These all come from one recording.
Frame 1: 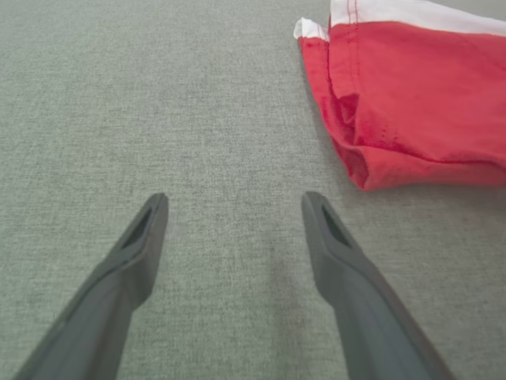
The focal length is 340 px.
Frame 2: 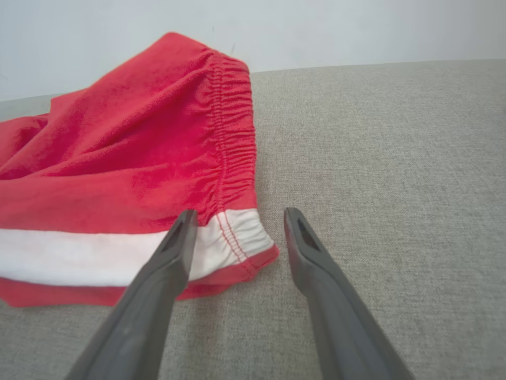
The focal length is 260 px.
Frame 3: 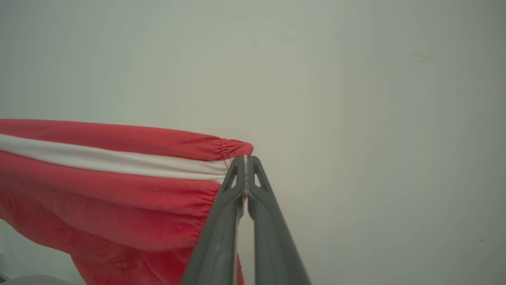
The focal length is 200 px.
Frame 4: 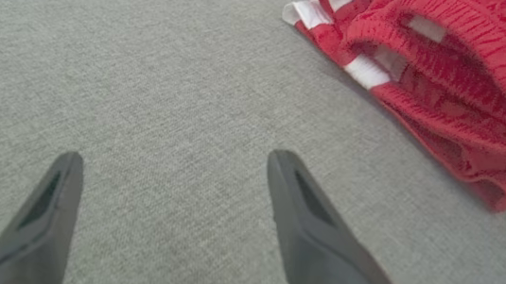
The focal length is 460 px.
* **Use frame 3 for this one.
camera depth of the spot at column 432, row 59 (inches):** 14.8
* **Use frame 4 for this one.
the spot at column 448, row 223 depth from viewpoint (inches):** 8.1
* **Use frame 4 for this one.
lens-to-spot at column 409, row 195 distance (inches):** 8.3
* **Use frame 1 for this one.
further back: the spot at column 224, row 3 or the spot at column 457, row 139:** spot at column 224, row 3
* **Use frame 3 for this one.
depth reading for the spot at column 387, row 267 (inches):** 14.2
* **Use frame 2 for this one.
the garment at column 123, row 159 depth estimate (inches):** 5.2
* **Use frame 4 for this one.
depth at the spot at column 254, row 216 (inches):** 6.7
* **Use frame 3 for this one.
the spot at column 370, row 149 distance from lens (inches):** 16.3
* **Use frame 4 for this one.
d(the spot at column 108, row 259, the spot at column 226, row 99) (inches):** 4.2
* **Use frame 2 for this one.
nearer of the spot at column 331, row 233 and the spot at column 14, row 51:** spot at column 331, row 233
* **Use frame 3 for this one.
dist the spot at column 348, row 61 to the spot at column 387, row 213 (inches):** 12.7
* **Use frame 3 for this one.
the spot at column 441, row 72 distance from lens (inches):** 14.7
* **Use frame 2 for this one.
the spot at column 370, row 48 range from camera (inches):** 19.3
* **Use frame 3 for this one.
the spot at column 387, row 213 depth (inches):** 14.3
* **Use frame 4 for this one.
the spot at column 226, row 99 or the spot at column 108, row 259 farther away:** spot at column 226, row 99
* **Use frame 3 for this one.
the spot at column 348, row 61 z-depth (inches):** 16.5
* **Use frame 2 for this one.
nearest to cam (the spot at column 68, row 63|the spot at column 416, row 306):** spot at column 416, row 306
